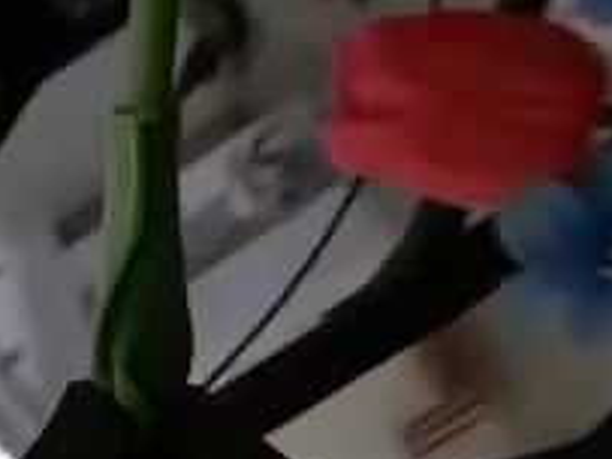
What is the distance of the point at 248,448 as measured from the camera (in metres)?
0.086

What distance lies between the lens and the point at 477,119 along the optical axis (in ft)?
0.581

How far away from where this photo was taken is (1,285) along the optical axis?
610.9 centimetres

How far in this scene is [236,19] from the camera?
355.4cm

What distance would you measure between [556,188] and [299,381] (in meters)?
0.470

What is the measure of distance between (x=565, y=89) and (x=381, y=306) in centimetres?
47.0

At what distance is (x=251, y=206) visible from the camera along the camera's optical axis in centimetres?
568.4

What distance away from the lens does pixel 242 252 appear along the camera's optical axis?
5.833m

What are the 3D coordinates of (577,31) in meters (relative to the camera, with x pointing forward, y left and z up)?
(0.186, -0.045, 0.034)

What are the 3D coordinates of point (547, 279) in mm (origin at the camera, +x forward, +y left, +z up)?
(189, -41, -9)

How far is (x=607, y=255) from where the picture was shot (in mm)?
187

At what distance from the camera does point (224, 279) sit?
19.234 feet

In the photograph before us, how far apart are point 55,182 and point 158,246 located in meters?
6.300

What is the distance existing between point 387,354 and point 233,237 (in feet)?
16.969

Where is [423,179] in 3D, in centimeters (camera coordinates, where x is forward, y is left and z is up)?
(18.5, -1.9, 0.9)

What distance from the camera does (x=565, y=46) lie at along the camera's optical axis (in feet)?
0.593
